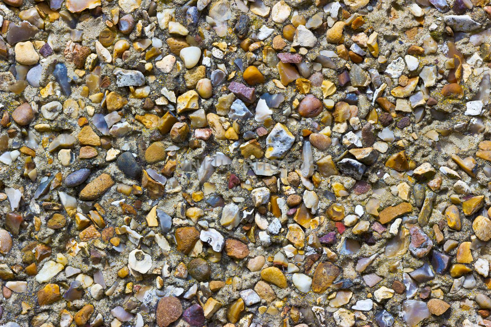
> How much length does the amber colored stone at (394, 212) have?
Approx. 2.2 cm.
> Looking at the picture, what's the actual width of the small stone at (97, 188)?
Approx. 1.1 cm.
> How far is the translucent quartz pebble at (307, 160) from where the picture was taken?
Approx. 35.1 cm.
